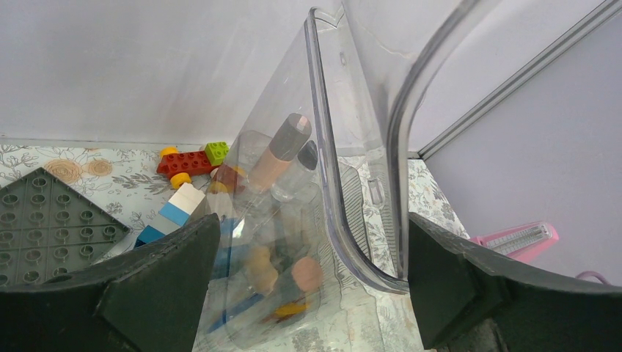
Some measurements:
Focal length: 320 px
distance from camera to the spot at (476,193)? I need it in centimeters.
90.4 centimeters
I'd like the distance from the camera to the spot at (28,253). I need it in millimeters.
325 millimeters
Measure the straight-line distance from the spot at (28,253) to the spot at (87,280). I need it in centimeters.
35.9 centimeters
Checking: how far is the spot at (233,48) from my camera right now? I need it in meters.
0.408 meters
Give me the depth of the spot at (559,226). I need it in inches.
29.9 inches
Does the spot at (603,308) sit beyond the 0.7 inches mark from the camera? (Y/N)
Y
